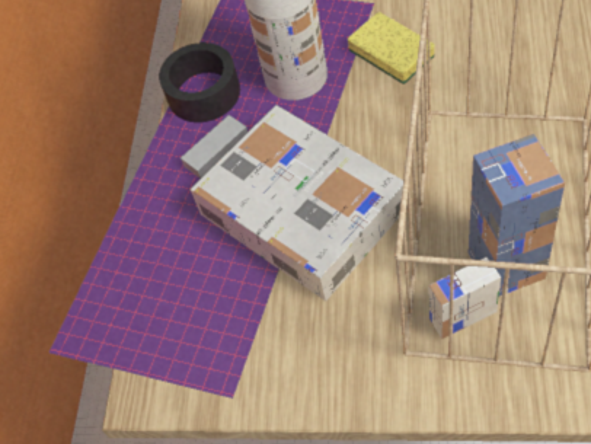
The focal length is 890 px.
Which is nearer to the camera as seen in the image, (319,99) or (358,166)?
(358,166)

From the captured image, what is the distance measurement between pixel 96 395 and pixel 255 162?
952mm

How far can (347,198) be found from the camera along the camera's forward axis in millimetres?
1048

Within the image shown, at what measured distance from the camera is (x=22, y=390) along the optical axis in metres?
1.603

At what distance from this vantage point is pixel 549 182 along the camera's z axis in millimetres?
858

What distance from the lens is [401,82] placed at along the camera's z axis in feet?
3.945

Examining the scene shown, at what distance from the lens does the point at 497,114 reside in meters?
1.149

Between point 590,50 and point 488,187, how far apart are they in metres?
0.430

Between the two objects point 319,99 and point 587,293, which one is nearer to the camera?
point 587,293

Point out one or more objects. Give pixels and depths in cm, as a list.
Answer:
- block (214, 147): 116.5 cm
- box (300, 200): 105.6 cm

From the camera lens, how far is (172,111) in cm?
122.9

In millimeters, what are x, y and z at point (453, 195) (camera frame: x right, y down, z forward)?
(196, -33, 1100)

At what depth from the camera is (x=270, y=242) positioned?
1030mm

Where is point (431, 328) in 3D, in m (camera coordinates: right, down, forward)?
(0.155, 0.121, 1.010)

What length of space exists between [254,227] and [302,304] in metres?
0.107

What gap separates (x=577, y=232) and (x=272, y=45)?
17.38 inches

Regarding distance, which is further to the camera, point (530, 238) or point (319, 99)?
point (319, 99)

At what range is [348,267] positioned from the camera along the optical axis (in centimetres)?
104.6
